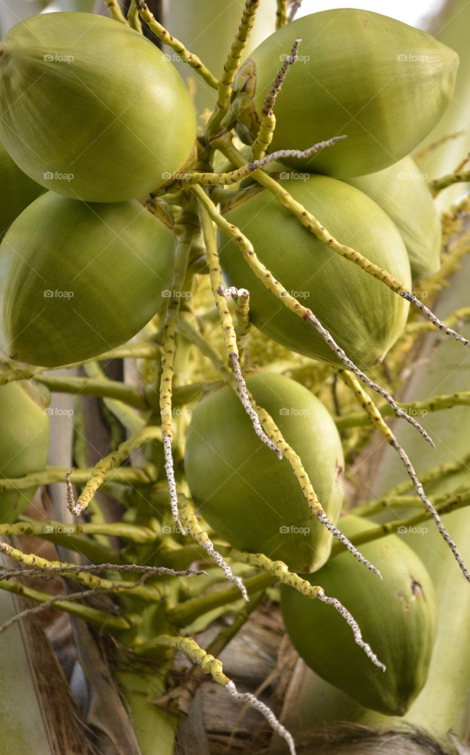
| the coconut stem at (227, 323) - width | 11 mm. |
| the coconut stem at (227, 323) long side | 270 mm. |
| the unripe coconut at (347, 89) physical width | 172 mm. |
